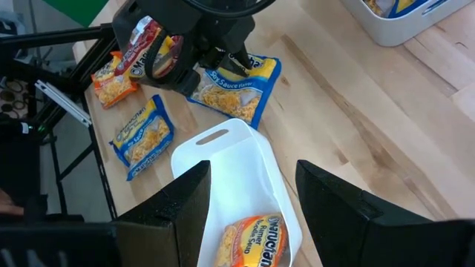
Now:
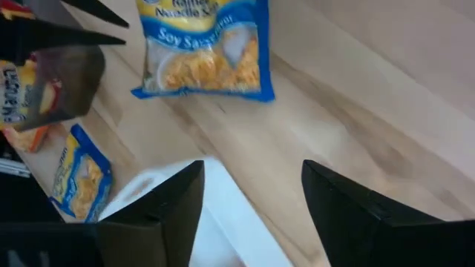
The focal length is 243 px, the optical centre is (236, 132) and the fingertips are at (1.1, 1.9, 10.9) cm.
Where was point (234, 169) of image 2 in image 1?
[276, 148]
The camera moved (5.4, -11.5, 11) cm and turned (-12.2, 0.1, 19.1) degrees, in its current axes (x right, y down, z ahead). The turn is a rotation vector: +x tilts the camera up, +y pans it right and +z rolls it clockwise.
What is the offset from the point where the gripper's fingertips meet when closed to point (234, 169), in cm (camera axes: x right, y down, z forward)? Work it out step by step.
In image 1: (276, 148)
Lens distortion: small
Corrected for the turn = (276, 148) rotated by (12.2, -0.1, -19.1) degrees = (271, 83)
Disparity in y = 83 - 169 = -86 px
Pixels from centre = 83 - 132 = -49 px
Depth = (focal length * move down - pixels from centre * move ahead) / disparity = (243 * (-11.5) - (-49) * 11) / (-86) = (-2794.5 - (-539)) / (-86) = -2255.5 / (-86) = 26.2 cm
Right of the camera = (x - centre x) * depth / focal length = (234 - 236) * 26.2 / 243 = -0.2 cm
Down from the camera = (y - centre y) * depth / focal length = (169 - 132) * 26.2 / 243 = 4.0 cm
Offset = (right, down, depth) - fingertips = (-0.2, 4.0, 26.2) - (1.1, 1.9, 10.9) = (-1.3, 2.1, 15.3) cm
Between the fingers? no
